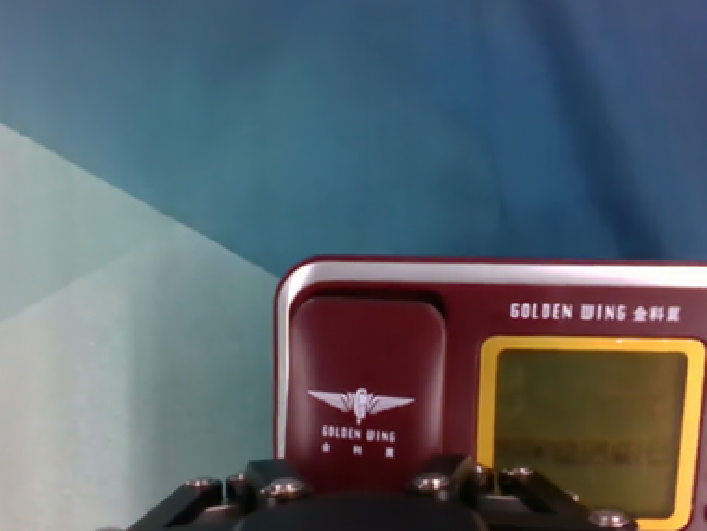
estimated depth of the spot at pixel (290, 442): 27.3cm
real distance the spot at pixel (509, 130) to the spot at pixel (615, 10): 6.6cm
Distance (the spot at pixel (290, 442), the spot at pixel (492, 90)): 16.5cm
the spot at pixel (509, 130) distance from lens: 34.0cm
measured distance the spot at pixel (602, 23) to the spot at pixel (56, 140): 22.7cm
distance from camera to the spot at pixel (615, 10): 34.2cm
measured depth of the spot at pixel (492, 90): 34.1cm
